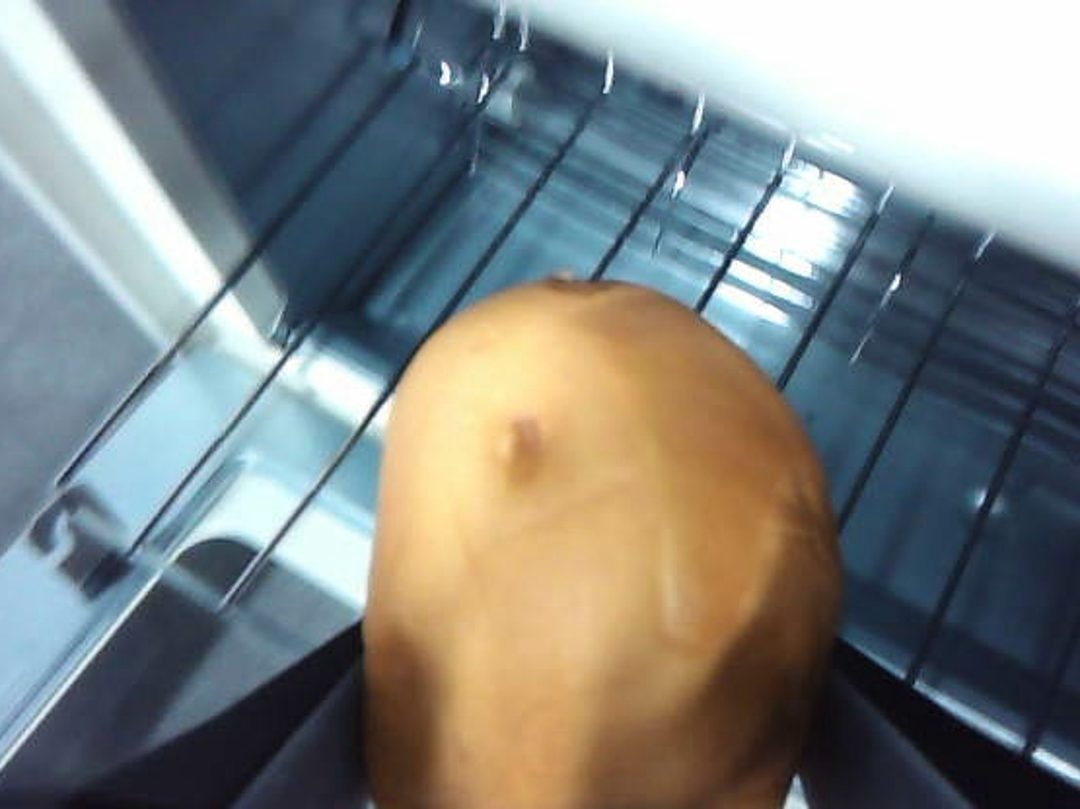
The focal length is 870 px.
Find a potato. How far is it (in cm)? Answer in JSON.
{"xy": [596, 594], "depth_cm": 8.3}
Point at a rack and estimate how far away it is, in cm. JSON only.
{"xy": [979, 514], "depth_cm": 25.0}
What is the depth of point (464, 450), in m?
0.091
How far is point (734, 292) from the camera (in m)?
0.270
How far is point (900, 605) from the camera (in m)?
0.244
